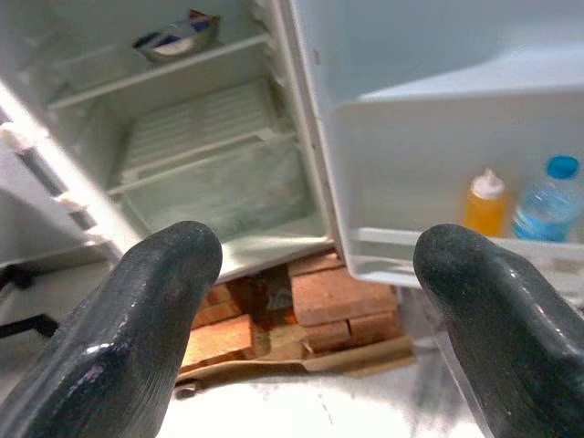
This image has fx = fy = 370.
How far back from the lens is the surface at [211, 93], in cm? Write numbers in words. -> Eighty-nine centimetres.
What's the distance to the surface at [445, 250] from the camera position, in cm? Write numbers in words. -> Nine centimetres.
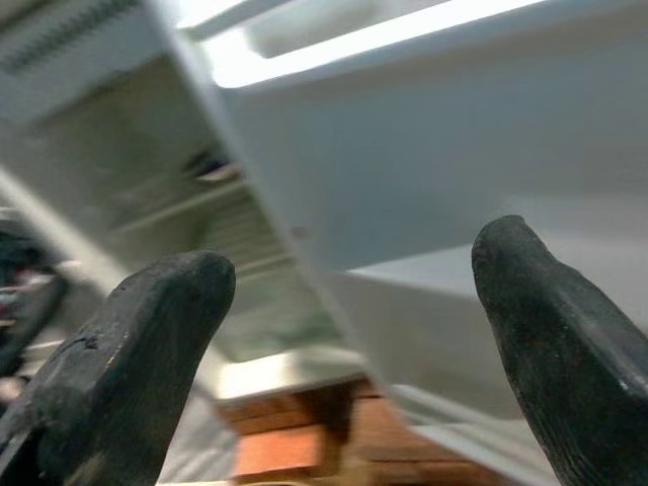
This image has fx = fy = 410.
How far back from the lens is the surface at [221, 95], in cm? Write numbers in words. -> Thirty-one centimetres.
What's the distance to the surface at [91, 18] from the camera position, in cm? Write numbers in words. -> Fifty centimetres.
